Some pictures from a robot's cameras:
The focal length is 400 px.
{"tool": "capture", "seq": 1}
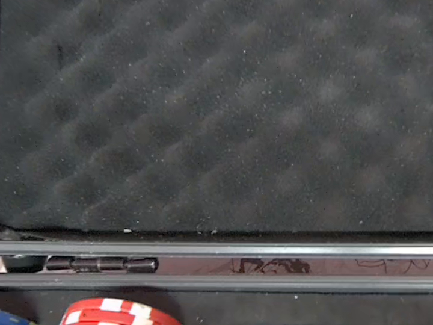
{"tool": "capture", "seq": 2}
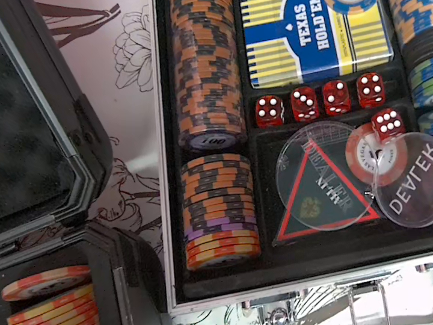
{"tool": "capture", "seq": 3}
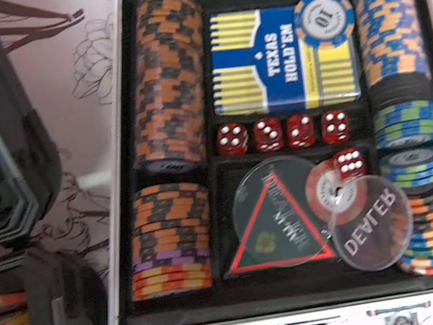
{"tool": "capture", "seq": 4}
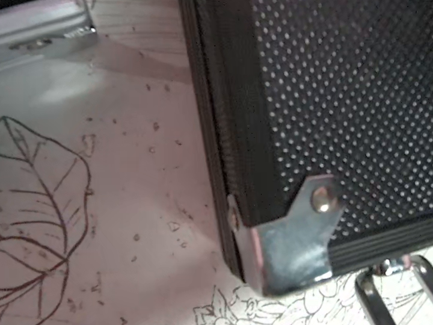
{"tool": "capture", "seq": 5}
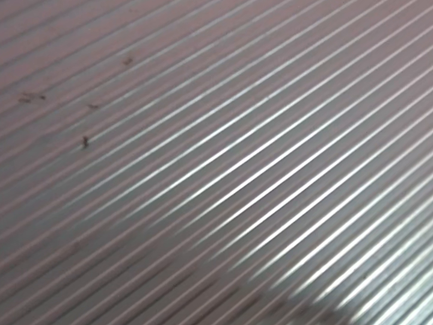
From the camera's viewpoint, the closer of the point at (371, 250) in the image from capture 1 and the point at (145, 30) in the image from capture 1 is the point at (371, 250) in the image from capture 1.
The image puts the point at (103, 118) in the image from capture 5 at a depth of eleven centimetres.
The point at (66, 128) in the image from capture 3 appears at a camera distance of thirty centimetres.
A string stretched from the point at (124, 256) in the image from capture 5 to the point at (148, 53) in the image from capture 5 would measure five centimetres.
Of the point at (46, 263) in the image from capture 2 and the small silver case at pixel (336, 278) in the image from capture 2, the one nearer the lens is the small silver case at pixel (336, 278) in the image from capture 2.
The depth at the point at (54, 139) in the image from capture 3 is thirty centimetres.
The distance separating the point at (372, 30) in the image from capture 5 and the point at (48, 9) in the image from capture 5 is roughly nine centimetres.
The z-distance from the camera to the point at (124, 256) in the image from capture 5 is eleven centimetres.
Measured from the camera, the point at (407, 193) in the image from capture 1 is fourteen centimetres away.
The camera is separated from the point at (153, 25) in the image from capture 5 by twelve centimetres.
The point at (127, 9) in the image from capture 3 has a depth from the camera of twenty-eight centimetres.
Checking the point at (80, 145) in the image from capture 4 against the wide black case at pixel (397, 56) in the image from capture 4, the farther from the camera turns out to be the point at (80, 145) in the image from capture 4.
